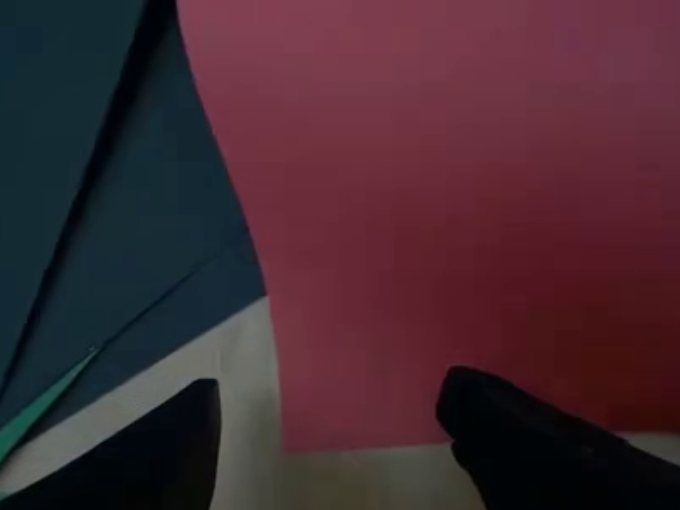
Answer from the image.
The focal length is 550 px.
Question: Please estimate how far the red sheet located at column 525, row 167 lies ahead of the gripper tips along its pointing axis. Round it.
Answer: approximately 2 cm

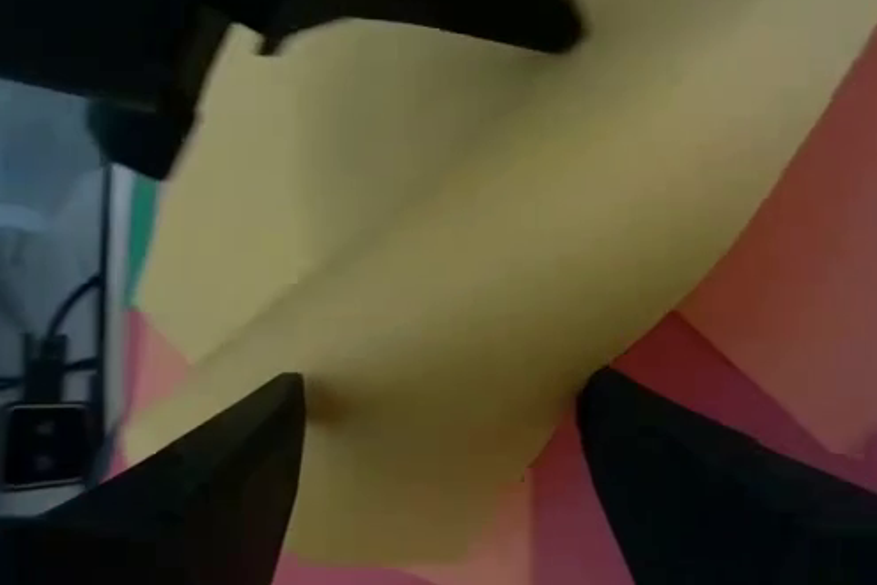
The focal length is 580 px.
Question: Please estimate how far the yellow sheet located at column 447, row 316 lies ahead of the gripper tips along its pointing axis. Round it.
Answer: approximately 2 cm

